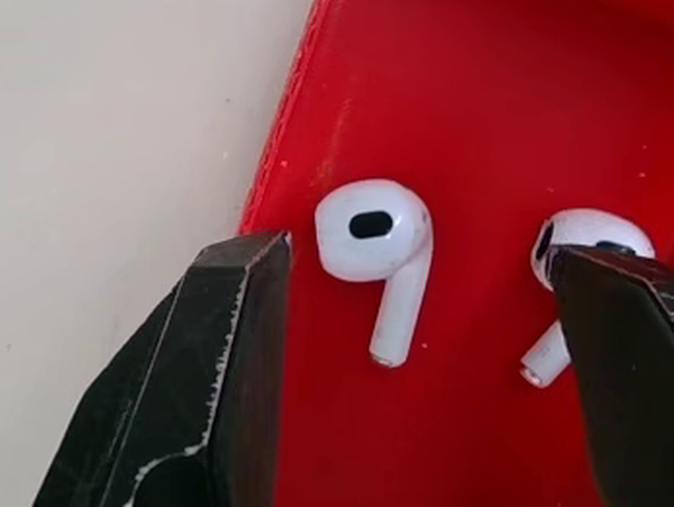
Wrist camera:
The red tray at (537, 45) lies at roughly 11.3 cm from the camera.
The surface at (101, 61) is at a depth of 11.3 cm.
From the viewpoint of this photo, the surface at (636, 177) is 11.9 cm away.
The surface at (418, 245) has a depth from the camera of 11.2 cm.
